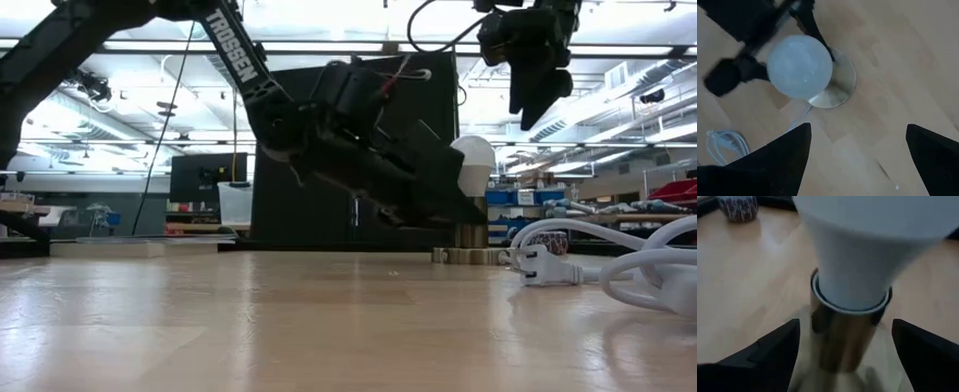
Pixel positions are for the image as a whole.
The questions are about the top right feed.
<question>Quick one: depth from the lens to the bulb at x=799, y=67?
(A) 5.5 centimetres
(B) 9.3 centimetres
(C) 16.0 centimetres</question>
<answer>C</answer>
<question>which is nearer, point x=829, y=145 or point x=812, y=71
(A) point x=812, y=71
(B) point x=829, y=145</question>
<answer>A</answer>
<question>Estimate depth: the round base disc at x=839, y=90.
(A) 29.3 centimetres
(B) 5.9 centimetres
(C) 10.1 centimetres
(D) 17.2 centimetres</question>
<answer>A</answer>
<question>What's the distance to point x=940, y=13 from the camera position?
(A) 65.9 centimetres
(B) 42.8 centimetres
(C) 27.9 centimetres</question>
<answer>C</answer>
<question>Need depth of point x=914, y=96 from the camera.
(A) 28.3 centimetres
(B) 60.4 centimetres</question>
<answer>A</answer>
